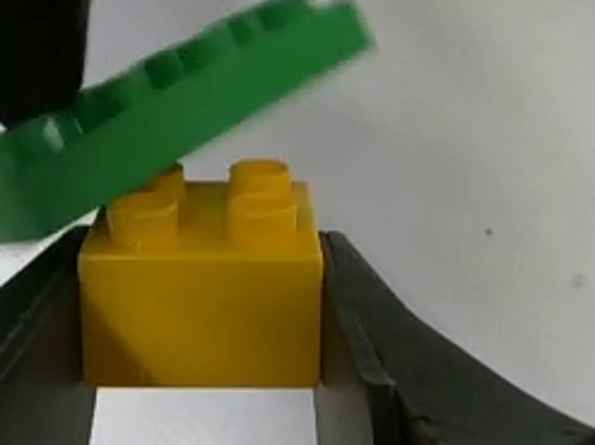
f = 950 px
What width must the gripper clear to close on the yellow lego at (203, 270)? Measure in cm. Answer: 3.0 cm.
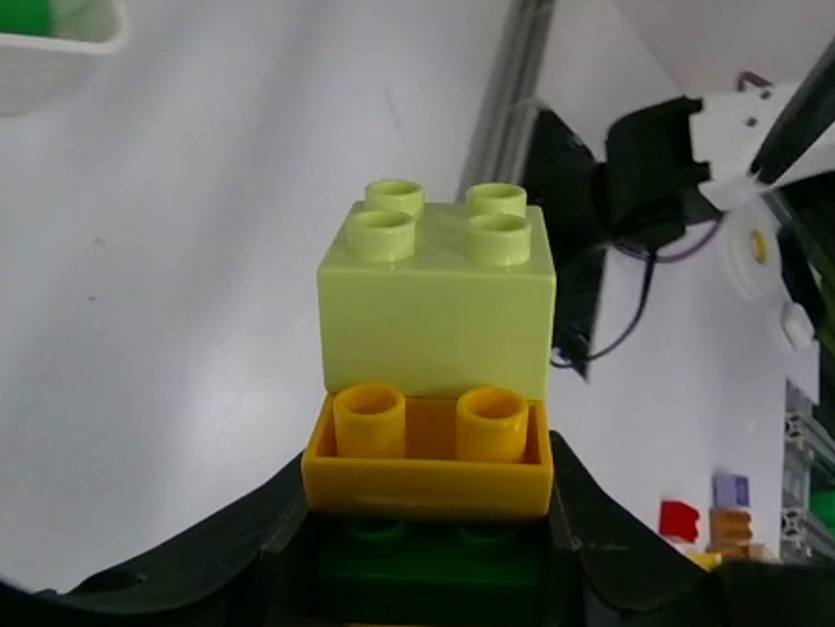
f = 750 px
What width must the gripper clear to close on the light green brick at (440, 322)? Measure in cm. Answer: 3.2 cm.
